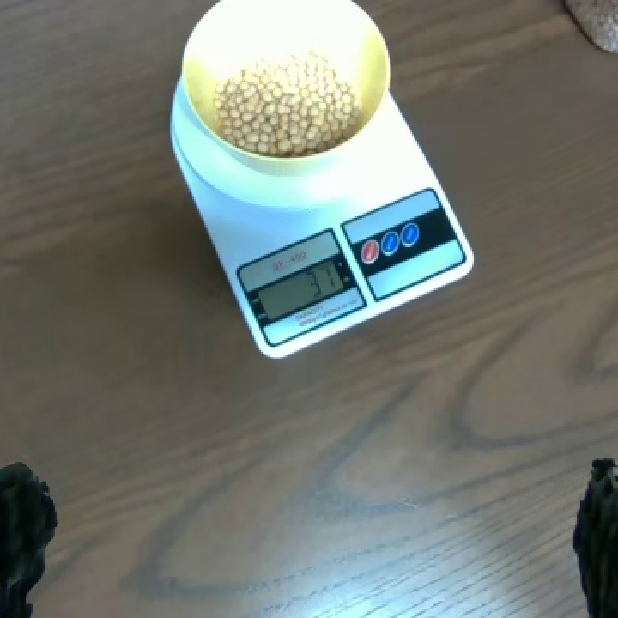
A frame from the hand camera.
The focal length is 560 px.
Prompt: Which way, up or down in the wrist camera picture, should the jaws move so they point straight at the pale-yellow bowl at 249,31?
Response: up

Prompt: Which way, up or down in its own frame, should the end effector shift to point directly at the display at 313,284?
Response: down

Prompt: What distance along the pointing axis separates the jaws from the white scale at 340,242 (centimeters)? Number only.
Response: 27.0

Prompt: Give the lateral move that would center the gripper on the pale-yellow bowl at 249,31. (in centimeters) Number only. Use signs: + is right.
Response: -4.3

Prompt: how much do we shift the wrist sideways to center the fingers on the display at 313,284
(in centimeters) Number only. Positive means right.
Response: -0.4

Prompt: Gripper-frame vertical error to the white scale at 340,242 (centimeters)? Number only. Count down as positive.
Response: 4.7

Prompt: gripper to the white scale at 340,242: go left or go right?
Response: right

